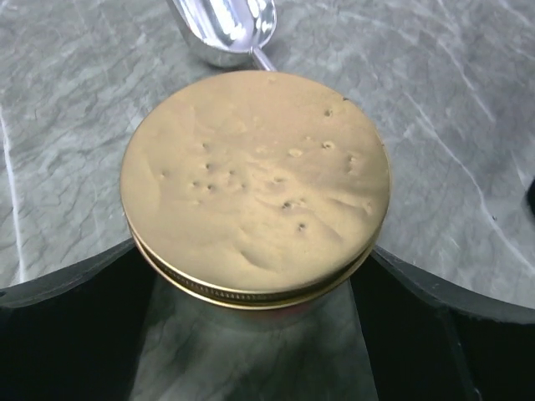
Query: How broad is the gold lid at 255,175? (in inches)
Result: 3.2 in
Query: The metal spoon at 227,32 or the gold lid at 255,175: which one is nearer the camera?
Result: the gold lid
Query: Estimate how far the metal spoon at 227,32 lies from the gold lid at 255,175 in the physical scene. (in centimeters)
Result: 15.3 cm
